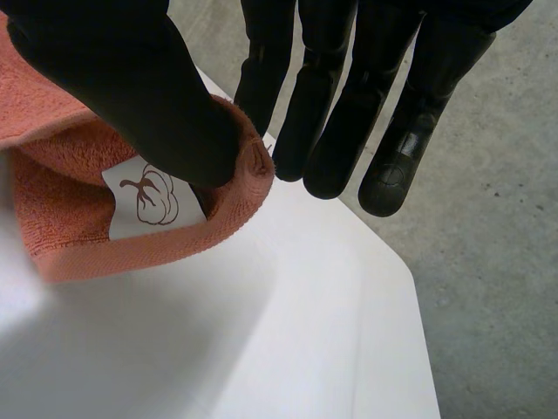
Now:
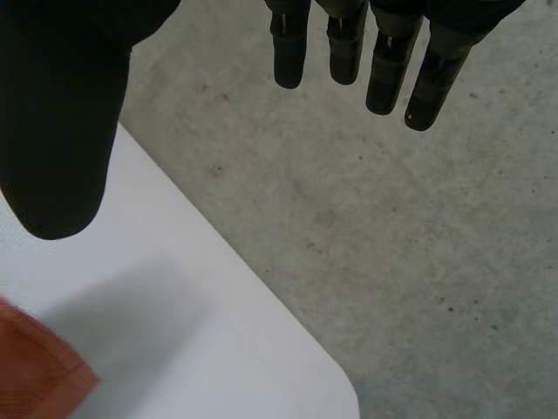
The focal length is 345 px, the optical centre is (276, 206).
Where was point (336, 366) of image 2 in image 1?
[393, 252]
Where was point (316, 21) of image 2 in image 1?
out of view
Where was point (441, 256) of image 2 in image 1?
[487, 145]
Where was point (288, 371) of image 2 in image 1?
[353, 242]
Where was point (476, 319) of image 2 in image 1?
[521, 200]
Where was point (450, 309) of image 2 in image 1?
[496, 194]
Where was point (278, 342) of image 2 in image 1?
[343, 224]
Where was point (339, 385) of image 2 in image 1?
[396, 263]
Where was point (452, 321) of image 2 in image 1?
[498, 205]
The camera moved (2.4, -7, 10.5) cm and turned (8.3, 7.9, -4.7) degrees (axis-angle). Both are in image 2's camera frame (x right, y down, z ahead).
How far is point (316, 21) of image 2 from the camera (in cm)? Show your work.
In image 1: out of view, so can't triangulate
Depth by eye ≈ 53.0 cm
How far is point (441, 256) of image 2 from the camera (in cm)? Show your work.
In image 1: (487, 145)
Lens distortion: small
Without the rotation = (487, 145) rotated by (-8.3, -7.9, 4.7) degrees = (426, 212)
Disparity in y = 212 - 256 = -44 px
Pixels from centre = 212 - 206 = 6 px
Depth = (focal length * move down - pixels from centre * move ahead) / disparity = (345 * (-7) - 6 * 10.5) / (-44) = (-2415 - 63) / (-44) = -2478 / (-44) = 56.3 cm
